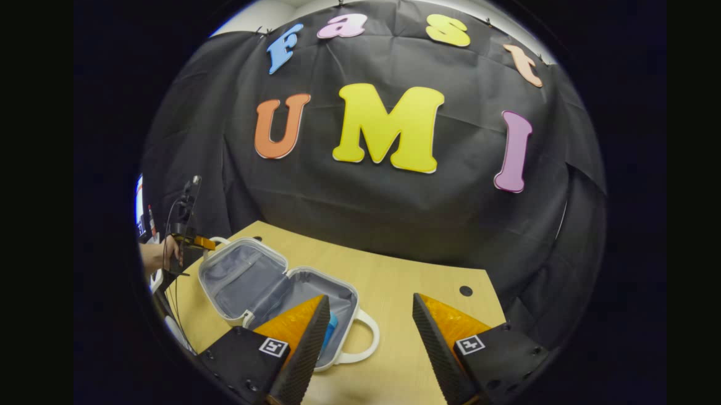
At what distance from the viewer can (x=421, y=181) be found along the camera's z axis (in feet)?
2.078

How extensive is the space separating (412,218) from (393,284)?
10.81 inches

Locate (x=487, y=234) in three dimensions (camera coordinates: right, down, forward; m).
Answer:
(0.482, 0.133, 0.622)

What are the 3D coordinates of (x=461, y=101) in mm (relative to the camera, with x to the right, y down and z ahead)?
(332, -395, 510)

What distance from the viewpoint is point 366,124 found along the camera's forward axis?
65.4 centimetres

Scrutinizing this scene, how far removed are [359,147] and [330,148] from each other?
0.413 feet

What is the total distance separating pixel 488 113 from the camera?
1.605ft

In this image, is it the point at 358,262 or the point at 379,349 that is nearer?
the point at 379,349

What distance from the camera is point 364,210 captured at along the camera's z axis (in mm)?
734

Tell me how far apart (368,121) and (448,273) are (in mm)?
697

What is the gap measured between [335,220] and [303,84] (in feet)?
2.386

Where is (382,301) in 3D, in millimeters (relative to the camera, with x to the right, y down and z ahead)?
(58, 318, 484)

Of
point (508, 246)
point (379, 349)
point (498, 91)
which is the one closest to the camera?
point (379, 349)

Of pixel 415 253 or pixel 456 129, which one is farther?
pixel 415 253

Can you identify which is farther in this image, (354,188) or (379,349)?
(354,188)

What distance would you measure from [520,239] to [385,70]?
94.1cm

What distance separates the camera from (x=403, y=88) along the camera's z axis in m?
0.571

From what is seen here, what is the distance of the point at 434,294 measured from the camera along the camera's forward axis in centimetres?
51.6

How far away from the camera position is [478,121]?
1.678 feet

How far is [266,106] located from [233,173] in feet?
1.563

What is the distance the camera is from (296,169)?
814mm

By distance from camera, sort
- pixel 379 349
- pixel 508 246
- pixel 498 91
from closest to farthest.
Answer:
1. pixel 379 349
2. pixel 498 91
3. pixel 508 246

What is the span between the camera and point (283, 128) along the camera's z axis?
79.9 centimetres
